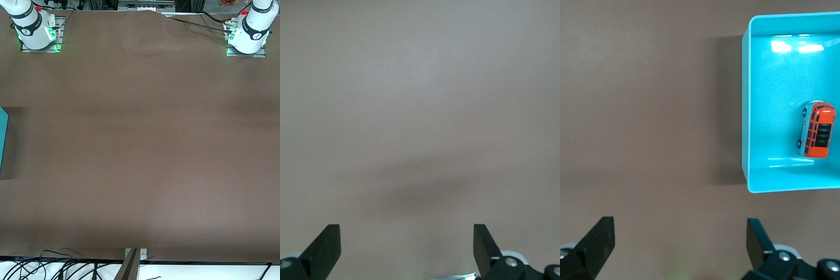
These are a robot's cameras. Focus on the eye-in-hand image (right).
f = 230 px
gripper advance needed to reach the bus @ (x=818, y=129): 30.7 centimetres
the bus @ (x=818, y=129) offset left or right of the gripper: right by 26.6 centimetres
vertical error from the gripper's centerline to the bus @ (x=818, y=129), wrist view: up by 4.9 centimetres
